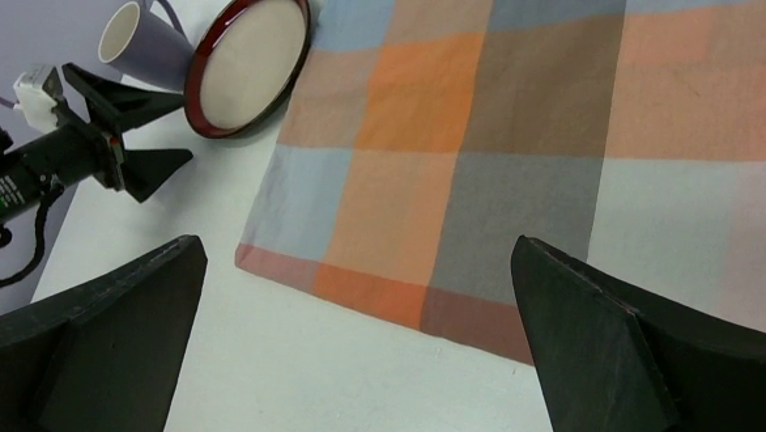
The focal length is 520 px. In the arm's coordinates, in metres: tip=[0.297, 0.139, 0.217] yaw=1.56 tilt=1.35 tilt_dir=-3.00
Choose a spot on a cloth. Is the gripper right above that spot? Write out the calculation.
Cloth: pixel (544, 63)
Where the gripper would land: (564, 333)
Offset right in the picture ≈ 0.019 m, after correcting for the viewing angle (in raw pixels, the point is left of the landing spot)
Offset up in the picture ≈ 0.189 m
Picture right, in the arm's axes = (cos(yaw), sin(yaw)) = (cos(1.56), sin(1.56)) = (0.011, 1.000)
Picture up, in the arm's axes = (-sin(yaw), cos(yaw)) = (-1.000, 0.011)
Move = offset right × picture right + offset up × picture up = 0.019 × (0.011, 1.000) + 0.189 × (-1.000, 0.011) = (-0.189, 0.021) m
Target = tip + move = (0.297, 0.139) + (-0.189, 0.021) = (0.108, 0.160) m
Length of the move = √((-0.189)² + 0.021²) = 0.190 m
Lined up (within 0.02 m)? 0.190 ≥ 0.02, so no
